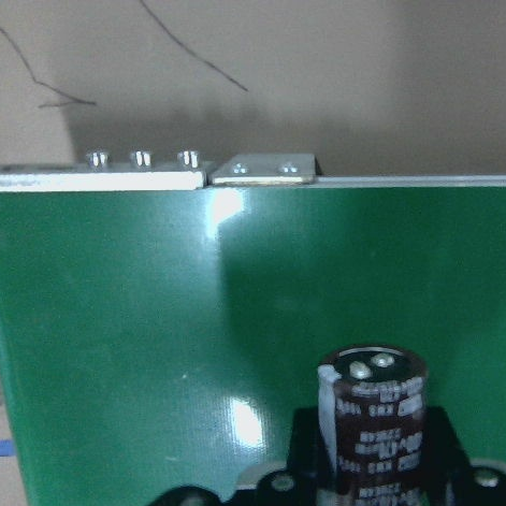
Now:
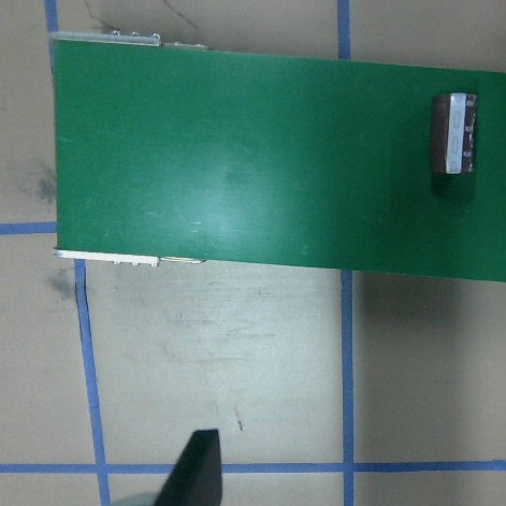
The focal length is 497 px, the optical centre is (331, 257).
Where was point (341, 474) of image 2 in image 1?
out of view
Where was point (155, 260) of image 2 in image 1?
out of view
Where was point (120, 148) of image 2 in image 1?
[139, 392]
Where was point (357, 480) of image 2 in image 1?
out of view
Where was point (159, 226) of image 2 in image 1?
out of view
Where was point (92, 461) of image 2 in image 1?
out of view
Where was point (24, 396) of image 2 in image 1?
out of view
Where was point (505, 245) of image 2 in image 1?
out of view
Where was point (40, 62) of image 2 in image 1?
out of view
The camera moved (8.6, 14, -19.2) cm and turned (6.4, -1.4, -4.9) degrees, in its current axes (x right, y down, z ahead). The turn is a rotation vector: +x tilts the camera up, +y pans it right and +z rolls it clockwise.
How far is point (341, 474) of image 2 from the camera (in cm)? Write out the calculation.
Same point in image 1: out of view, so can't triangulate
Estimated depth ≈ 48.2 cm
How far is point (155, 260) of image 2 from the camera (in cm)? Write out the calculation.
Same point in image 1: out of view, so can't triangulate
Estimated depth ≈ 37.4 cm
